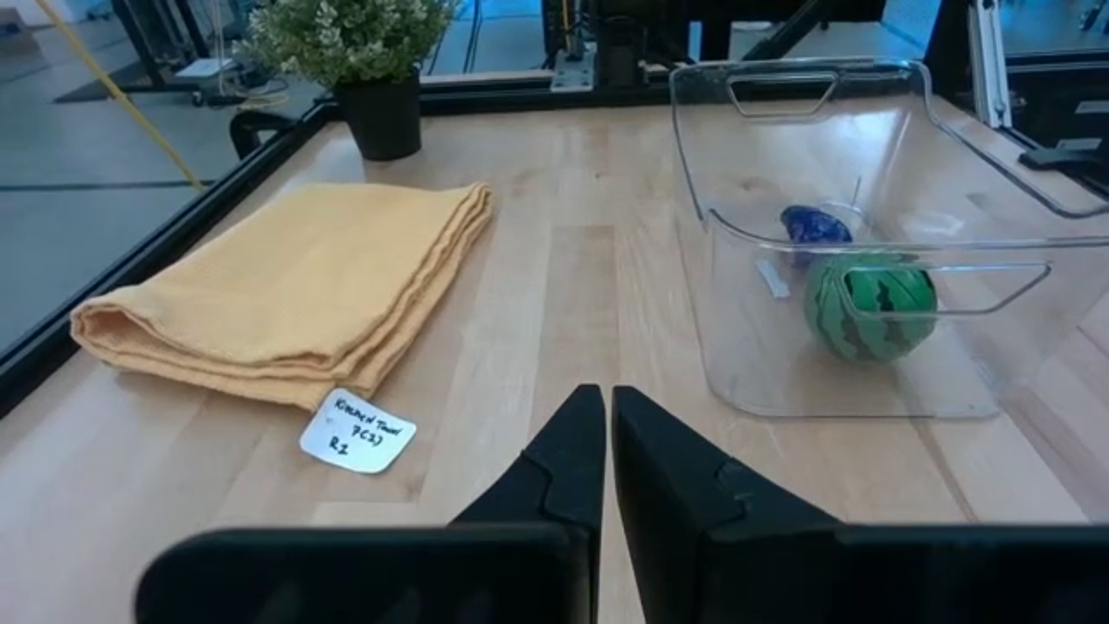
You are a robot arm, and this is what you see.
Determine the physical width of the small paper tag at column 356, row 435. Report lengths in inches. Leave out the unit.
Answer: 1.3
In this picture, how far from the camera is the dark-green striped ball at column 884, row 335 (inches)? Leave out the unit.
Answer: 9.5
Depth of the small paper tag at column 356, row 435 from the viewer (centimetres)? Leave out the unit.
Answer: 28.6
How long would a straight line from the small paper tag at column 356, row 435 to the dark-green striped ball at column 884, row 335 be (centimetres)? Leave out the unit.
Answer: 25.5
